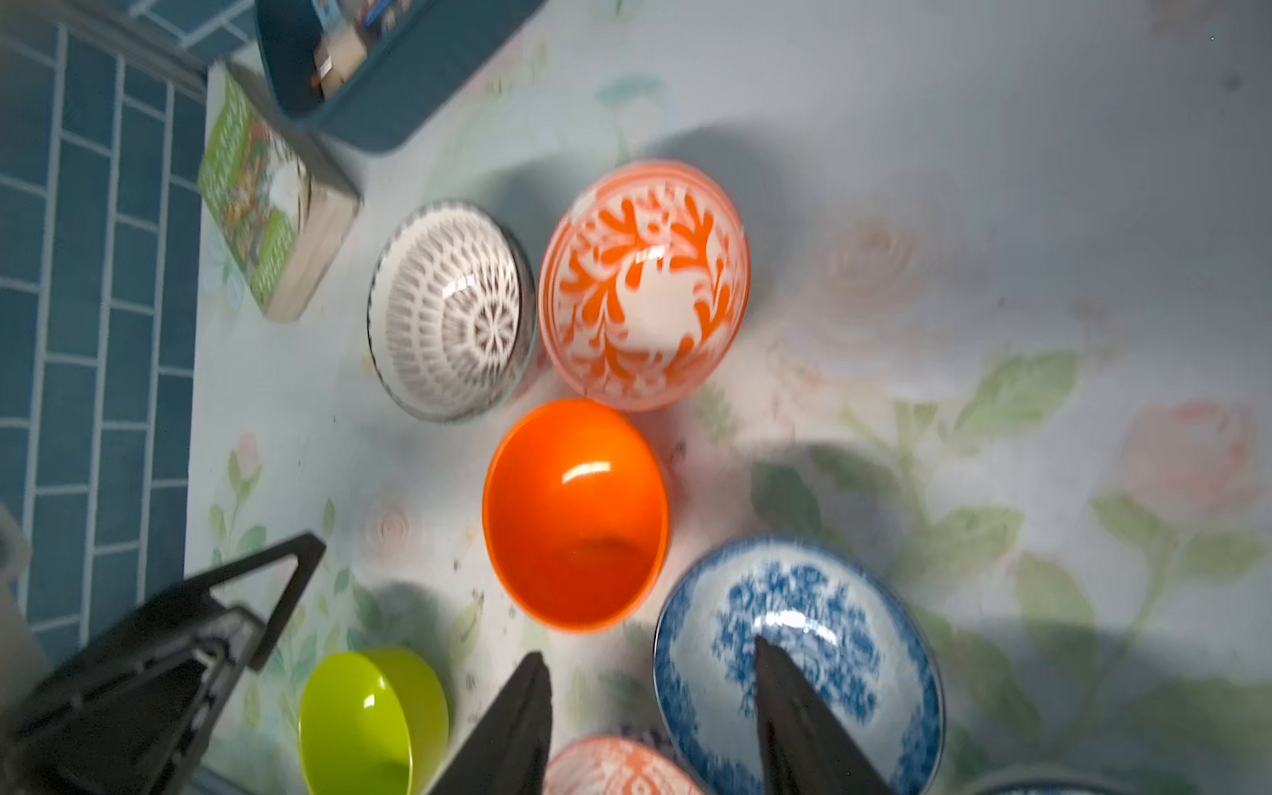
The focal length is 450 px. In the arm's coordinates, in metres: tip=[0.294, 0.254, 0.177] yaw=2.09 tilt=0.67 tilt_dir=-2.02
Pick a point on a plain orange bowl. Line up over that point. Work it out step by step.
Plain orange bowl: at (576, 511)
Where the gripper would land: (754, 550)
Gap right in the image ≈ -0.111 m
Gap up in the image ≈ 0.007 m
Image right, in the arm's axes = (cos(yaw), sin(yaw)) = (cos(2.09), sin(2.09)) = (-0.496, 0.868)
Image up, in the arm's axes = (-sin(yaw), cos(yaw)) = (-0.868, -0.496)
Move = gap right × image right + gap up × image up = -0.111 × (-0.496, 0.868) + 0.007 × (-0.868, -0.496) = (0.049, -0.100) m
Goal = tip + move = (0.294, 0.254) + (0.049, -0.100) = (0.343, 0.154) m
Distance to move = √(0.049² + (-0.100)²) = 0.111 m
Lined up before the move (within 0.02 m)? 0.111 ≥ 0.02, so no
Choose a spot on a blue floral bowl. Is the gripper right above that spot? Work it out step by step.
Blue floral bowl: at (779, 589)
Where the gripper would land: (754, 550)
Gap right in the image ≈ 0.007 m
Gap up in the image ≈ -0.022 m
Image right, in the arm's axes = (cos(yaw), sin(yaw)) = (cos(2.09), sin(2.09)) = (-0.496, 0.868)
Image up, in the arm's axes = (-sin(yaw), cos(yaw)) = (-0.868, -0.496)
Move = gap right × image right + gap up × image up = 0.007 × (-0.496, 0.868) + (-0.022) × (-0.868, -0.496) = (0.016, 0.017) m
Goal = tip + move = (0.294, 0.254) + (0.016, 0.017) = (0.310, 0.271) m
Distance to move = √(0.016² + 0.017²) = 0.023 m
Lined up (within 0.02 m)? 0.023 ≥ 0.02, so no
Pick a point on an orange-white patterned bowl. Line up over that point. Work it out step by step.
Orange-white patterned bowl: at (646, 260)
Where the gripper would land: (754, 550)
Gap right in the image ≈ -0.065 m
Gap up in the image ≈ 0.146 m
Image right, in the arm's axes = (cos(yaw), sin(yaw)) = (cos(2.09), sin(2.09)) = (-0.496, 0.868)
Image up, in the arm's axes = (-sin(yaw), cos(yaw)) = (-0.868, -0.496)
Move = gap right × image right + gap up × image up = -0.065 × (-0.496, 0.868) + 0.146 × (-0.868, -0.496) = (-0.094, -0.129) m
Goal = tip + move = (0.294, 0.254) + (-0.094, -0.129) = (0.200, 0.125) m
Distance to move = √((-0.094)² + (-0.129)²) = 0.160 m
Lined up before the move (within 0.02 m)? 0.160 ≥ 0.02, so no
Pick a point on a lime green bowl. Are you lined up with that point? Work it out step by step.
Lime green bowl: at (373, 705)
Where the gripper would land: (754, 550)
Gap right in the image ≈ -0.290 m
Gap up in the image ≈ -0.138 m
Image right, in the arm's axes = (cos(yaw), sin(yaw)) = (cos(2.09), sin(2.09)) = (-0.496, 0.868)
Image up, in the arm's axes = (-sin(yaw), cos(yaw)) = (-0.868, -0.496)
Move = gap right × image right + gap up × image up = -0.290 × (-0.496, 0.868) + (-0.138) × (-0.868, -0.496) = (0.264, -0.183) m
Goal = tip + move = (0.294, 0.254) + (0.264, -0.183) = (0.558, 0.071) m
Distance to move = √(0.264² + (-0.183)²) = 0.321 m
Lined up (within 0.02 m)? 0.321 ≥ 0.02, so no
